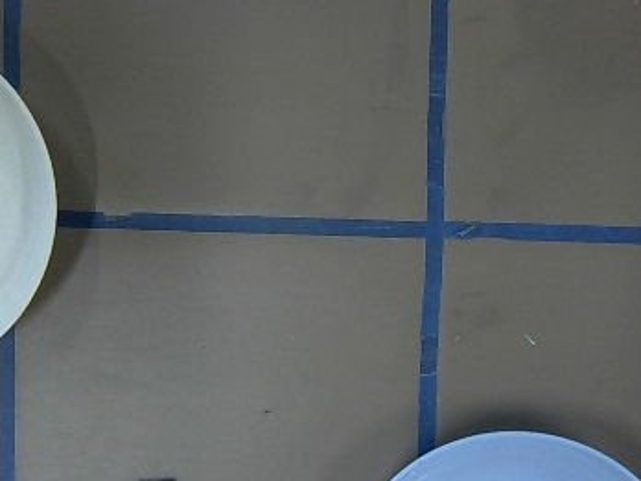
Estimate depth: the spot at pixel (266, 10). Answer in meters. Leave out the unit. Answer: 0.48
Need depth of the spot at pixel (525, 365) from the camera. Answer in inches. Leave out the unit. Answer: 20
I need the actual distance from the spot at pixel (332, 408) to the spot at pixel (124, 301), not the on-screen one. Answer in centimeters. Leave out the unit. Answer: 14
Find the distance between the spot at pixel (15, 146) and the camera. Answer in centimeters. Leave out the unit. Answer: 50
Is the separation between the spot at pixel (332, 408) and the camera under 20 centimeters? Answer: no
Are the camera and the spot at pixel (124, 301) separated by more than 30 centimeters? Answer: yes
